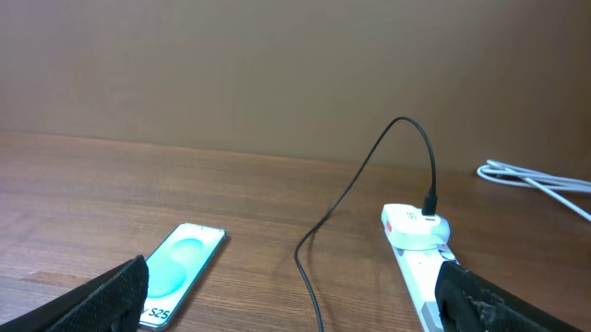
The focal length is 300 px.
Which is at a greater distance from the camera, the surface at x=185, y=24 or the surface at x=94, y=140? surface at x=94, y=140
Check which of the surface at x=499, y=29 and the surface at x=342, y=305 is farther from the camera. surface at x=499, y=29
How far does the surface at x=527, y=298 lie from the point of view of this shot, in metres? 0.328
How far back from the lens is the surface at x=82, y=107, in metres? 0.661
